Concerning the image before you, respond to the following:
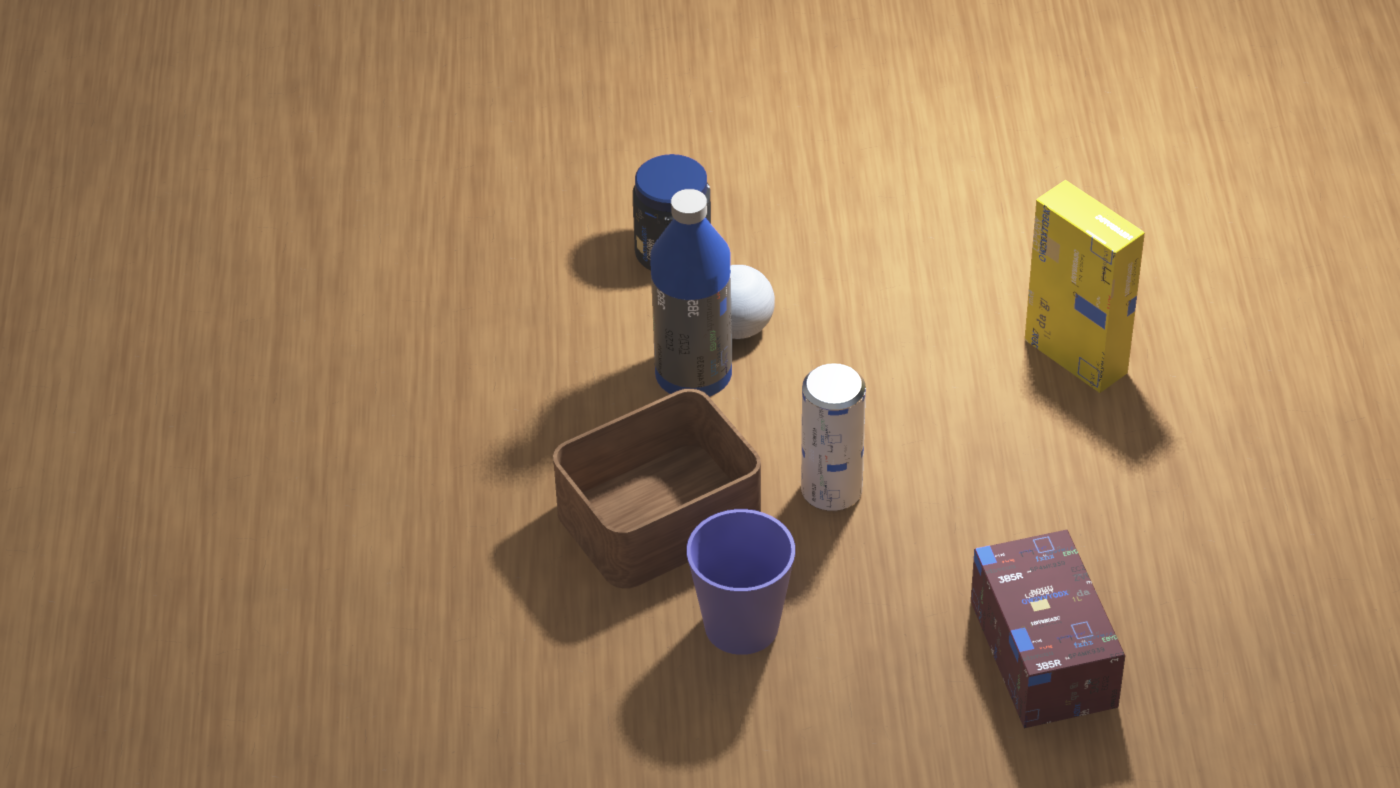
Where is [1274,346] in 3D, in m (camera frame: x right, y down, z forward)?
(0.518, -0.043, 2.714)

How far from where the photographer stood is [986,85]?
9.755 feet

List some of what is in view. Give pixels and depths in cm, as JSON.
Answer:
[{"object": "bin", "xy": [652, 484], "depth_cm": 260.6}, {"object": "can", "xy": [832, 437], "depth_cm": 251.3}]

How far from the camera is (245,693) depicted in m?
2.46

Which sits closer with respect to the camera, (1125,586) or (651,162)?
(1125,586)

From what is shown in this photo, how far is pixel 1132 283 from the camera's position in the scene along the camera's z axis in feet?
8.55

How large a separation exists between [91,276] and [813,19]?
2.537 feet

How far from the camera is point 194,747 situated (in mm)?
2420

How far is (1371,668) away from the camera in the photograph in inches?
96.67

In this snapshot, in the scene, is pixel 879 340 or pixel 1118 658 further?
pixel 879 340

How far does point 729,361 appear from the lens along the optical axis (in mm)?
2678

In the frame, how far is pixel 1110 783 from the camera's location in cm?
238.0

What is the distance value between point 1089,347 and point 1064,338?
31 mm

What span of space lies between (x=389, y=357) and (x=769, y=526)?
453 millimetres

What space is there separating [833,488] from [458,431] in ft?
1.13

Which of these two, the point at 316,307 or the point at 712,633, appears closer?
the point at 712,633

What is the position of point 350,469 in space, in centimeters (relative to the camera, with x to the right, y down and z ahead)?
(-30.5, 6.6, 262.9)

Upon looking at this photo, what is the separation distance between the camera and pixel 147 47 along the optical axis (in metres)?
3.04
